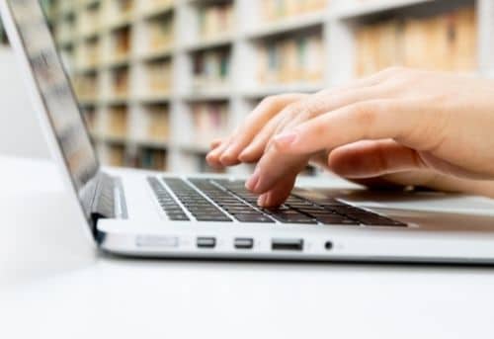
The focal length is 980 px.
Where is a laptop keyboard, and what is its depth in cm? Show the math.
Position in the image: (246, 205)
Endpoints: (155, 195), (404, 224)
Apparent span = √((404 - 155)² + (224 - 195)²) = 251 px
True span ≈ 10.6 cm
Depth = focal length × true span / apparent span = 980 × 10.6 / 251 = 41.4 cm
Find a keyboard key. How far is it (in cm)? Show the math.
Position in the image: (253, 218)
Endpoints: (233, 215), (274, 221)
Apparent span = √((274 - 233)² + (221 - 215)²) = 41 px
True span ≈ 1.6 cm
Depth = focal length × true span / apparent span = 980 × 1.6 / 41 = 38.2 cm
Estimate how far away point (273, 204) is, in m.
0.41
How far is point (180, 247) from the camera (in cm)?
33.9
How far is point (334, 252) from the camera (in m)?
0.34
